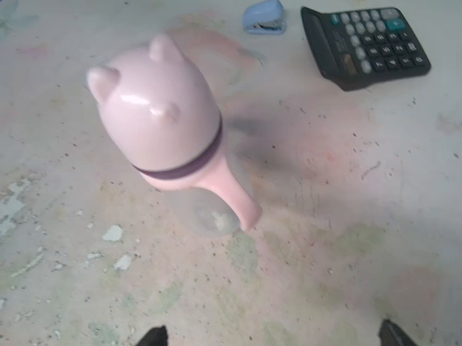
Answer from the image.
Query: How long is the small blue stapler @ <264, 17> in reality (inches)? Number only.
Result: 2.5
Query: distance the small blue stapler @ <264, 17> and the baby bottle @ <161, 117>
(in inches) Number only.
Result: 12.4
